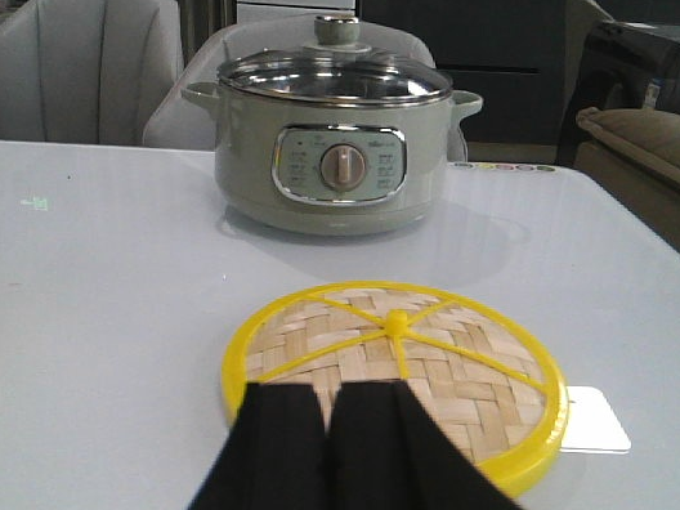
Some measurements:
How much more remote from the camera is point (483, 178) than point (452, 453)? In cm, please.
About 76.1 centimetres
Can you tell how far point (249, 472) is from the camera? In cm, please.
About 8.6 centimetres
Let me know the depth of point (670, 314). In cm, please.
About 54.4 centimetres
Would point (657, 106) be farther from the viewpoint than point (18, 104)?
Yes
